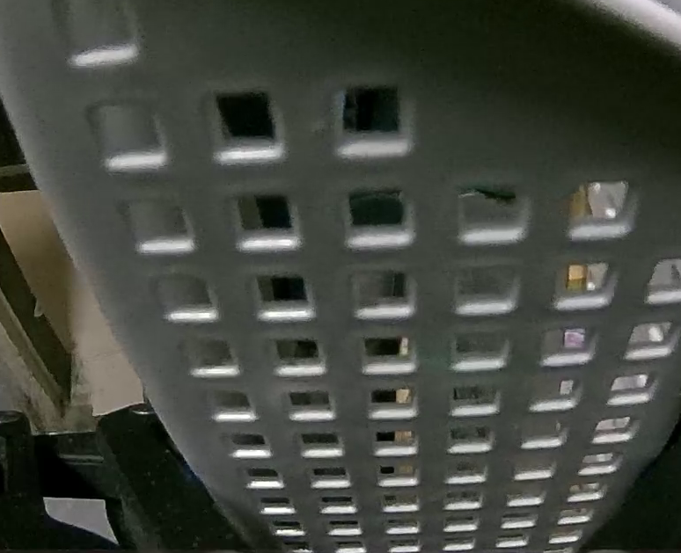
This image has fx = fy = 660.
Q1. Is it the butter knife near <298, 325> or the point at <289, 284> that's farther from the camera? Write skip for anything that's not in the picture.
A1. skip

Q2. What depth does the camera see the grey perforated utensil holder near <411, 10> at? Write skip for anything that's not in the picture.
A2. 4.2 cm

